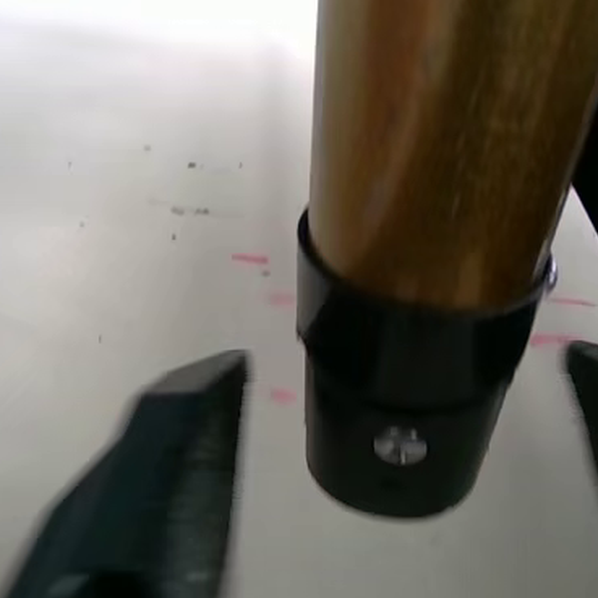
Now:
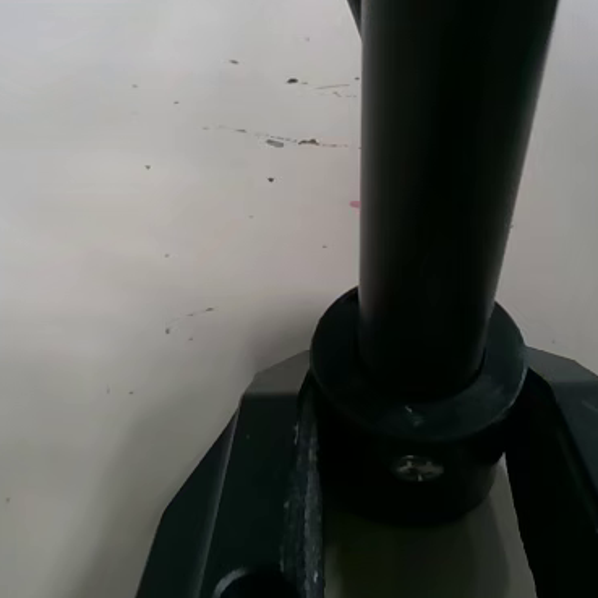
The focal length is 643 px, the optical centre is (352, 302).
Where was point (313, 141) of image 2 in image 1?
[206, 211]
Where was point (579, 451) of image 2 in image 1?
on the gripper
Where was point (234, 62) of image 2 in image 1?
[147, 148]
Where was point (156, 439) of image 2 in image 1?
[90, 408]
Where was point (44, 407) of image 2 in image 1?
[10, 387]
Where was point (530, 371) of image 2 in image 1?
on the gripper
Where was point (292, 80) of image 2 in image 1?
[191, 164]
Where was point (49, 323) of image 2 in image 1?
[11, 333]
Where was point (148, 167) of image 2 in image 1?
[81, 226]
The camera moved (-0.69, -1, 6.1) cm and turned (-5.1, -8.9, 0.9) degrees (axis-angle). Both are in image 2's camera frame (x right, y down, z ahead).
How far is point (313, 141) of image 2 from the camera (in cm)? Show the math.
Match in image 1: (206, 211)
Lens distortion: small
Corrected for the turn = (206, 211) rotated by (5.1, 8.9, -0.9) degrees = (305, 156)
Shift in y = 156 - 141 = 15 px
Pixels from centre = 156 - 302 = -146 px
Depth = (focal length * move down - pixels from centre * move ahead) / shift = (643 * (-1) - (-146) * 6.1) / 15 = (-643 - (-890.6)) / 15 = 247.6 / 15 = 16.5 cm
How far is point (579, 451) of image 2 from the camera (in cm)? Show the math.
Match in image 1: it moves with the camera, so can't triangulate
Depth by eye ~ 6.6 cm
